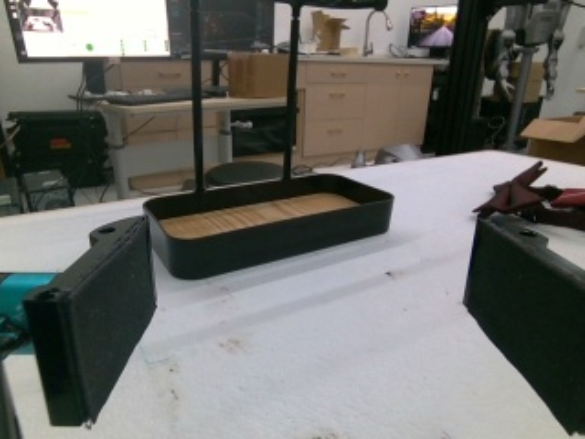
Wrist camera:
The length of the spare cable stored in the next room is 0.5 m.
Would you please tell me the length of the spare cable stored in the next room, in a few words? 0.5 m
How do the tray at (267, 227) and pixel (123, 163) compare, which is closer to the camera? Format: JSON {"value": "tray at (267, 227)"}
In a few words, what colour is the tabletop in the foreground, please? White
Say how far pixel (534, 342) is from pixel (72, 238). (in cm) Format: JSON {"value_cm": 33.4}
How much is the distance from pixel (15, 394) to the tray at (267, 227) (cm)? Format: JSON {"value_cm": 16.8}
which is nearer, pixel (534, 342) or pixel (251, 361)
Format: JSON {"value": "pixel (534, 342)"}
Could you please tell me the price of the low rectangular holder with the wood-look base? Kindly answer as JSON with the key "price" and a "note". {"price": null, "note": "The price can't be told from the photo."}
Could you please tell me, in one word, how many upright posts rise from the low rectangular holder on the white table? Two
